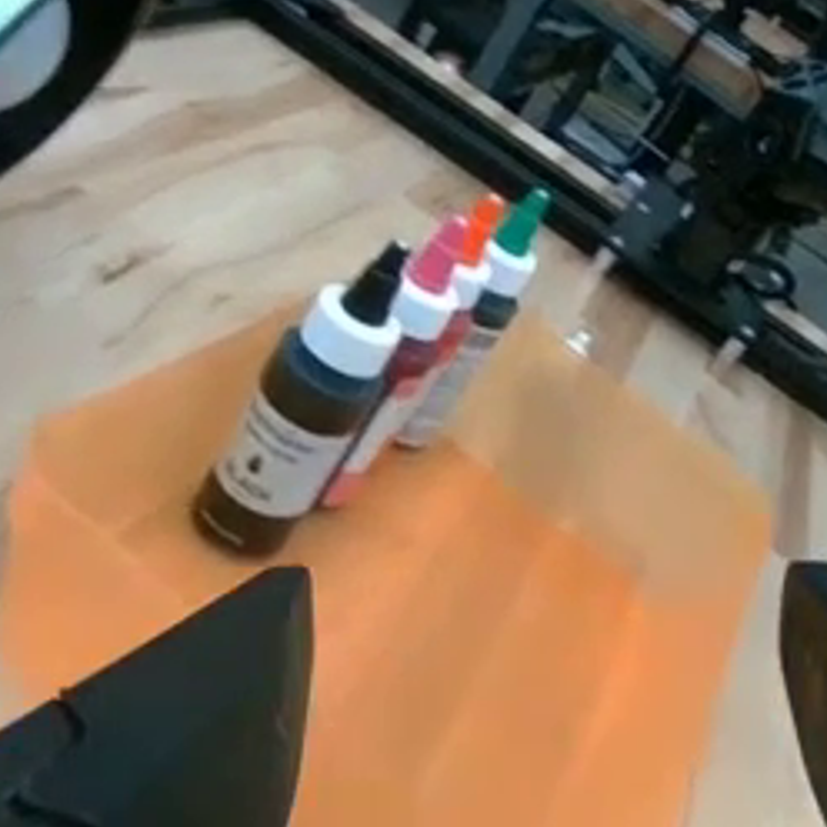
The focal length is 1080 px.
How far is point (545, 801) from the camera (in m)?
0.367
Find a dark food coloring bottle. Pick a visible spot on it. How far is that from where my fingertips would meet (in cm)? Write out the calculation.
Where the fingertips would meet: pixel (557, 619), depth: about 11.0 cm
Dark food coloring bottle: pixel (311, 401), depth: about 33.3 cm
Ahead = object depth - fingertip depth = 33.3 - 11.0 = 22.3 cm
Right of the fingertips: about -5.5 cm
Down from the fingertips: about -2.8 cm
Total distance = sqrt(ahead^2 + right^2 + down^2) = sqrt(22.3^2 + (-5.5)^2 + (-2.8)^2) = 23.1 cm
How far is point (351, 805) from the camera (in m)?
0.261
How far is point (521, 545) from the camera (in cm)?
46.9
